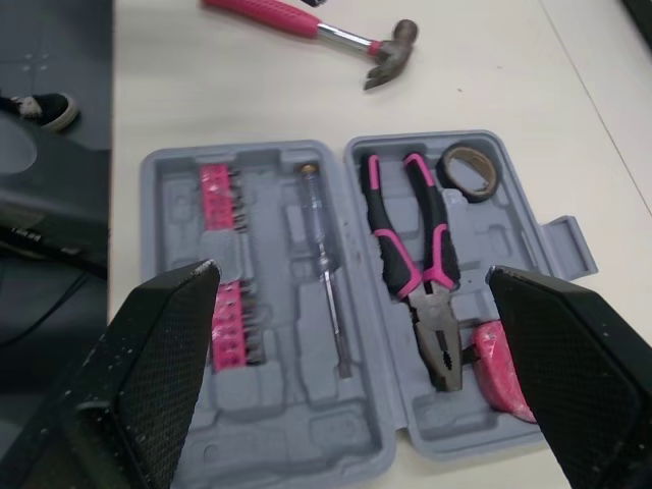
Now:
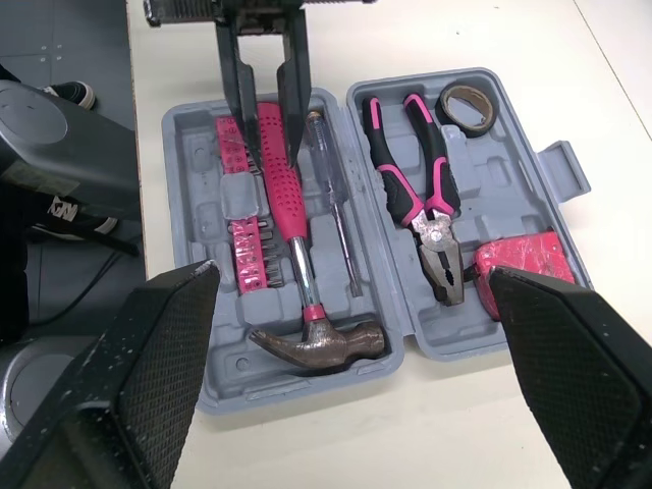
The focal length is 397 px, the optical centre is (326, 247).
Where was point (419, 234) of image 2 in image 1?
[416, 310]
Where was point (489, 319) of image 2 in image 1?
[488, 407]
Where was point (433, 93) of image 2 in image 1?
[435, 153]
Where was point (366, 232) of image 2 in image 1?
[359, 306]
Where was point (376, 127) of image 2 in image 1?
[374, 187]
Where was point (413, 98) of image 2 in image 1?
[413, 157]
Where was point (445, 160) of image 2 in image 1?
[446, 227]
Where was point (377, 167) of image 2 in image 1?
[374, 231]
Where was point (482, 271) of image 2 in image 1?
[482, 355]
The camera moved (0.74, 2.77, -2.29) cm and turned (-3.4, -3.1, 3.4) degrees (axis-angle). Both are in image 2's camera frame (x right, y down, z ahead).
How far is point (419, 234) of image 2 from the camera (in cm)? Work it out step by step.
Match in image 1: (416, 310)
Lens distortion: small
Without the rotation = (416, 310) rotated by (3.4, 3.1, -3.4) degrees = (441, 281)
Disparity in y = 281 − 234 = 47 px
Pixels from centre = 281 − 247 = 34 px
Depth = (focal length × move down − pixels from centre × move ahead) ÷ disparity = (397 × 2.77 − 34 × (-2.29)) ÷ 47 = (1099.69 − (-77.86)) ÷ 47 = 1177.55 ÷ 47 = 25.1 cm
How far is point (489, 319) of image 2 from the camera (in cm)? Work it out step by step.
Match in image 1: (488, 407)
Lens distortion: small
Without the rotation = (488, 407) rotated by (3.4, 3.1, -3.4) degrees = (518, 373)
Disparity in y = 373 − 319 = 54 px
Pixels from centre = 373 − 247 = 126 px
Depth = (focal length × move down − pixels from centre × move ahead) ÷ disparity = (397 × 2.77 − 126 × (-2.29)) ÷ 54 = (1099.69 − (-288.54)) ÷ 54 = 1388.23 ÷ 54 = 25.7 cm
